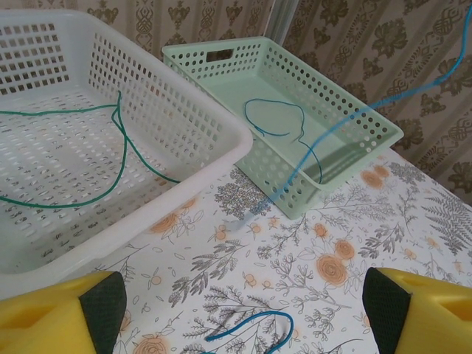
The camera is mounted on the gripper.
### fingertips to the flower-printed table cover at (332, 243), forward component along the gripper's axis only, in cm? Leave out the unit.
23.3

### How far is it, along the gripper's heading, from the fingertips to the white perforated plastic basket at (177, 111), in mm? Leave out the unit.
293

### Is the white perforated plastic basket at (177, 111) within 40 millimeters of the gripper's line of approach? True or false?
False

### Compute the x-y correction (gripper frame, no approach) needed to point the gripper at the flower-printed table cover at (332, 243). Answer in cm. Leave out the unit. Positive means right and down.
(12.1, 17.2)

